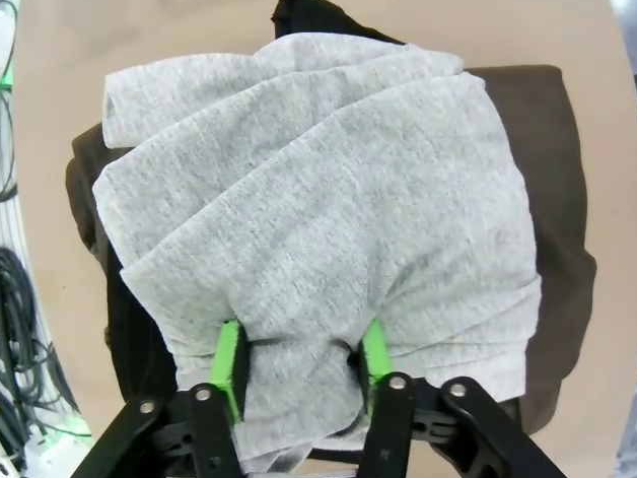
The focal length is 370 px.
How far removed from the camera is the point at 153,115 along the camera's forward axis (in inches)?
5.45

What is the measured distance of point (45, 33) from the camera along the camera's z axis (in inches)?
10.65

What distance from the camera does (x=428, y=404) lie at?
0.308 ft

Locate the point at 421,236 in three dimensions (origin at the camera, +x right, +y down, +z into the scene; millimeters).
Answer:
(38, -1, 134)

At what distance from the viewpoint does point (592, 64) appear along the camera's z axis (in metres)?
0.206

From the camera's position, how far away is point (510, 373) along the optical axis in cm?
14.2

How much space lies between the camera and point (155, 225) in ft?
0.424

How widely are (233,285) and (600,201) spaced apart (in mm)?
267

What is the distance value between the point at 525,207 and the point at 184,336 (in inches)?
5.92

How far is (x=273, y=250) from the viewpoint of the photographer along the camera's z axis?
13.1cm

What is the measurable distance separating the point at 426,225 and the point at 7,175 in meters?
0.678

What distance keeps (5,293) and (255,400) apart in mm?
636

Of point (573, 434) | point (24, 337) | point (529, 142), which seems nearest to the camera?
point (529, 142)

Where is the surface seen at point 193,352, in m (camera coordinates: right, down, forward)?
(-0.050, 0.046, 0.138)

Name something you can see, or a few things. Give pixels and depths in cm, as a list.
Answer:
- grey garment [319,187]: 13.5 cm

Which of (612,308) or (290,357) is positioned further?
(612,308)

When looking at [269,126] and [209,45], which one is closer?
[269,126]

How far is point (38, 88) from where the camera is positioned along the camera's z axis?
280 millimetres
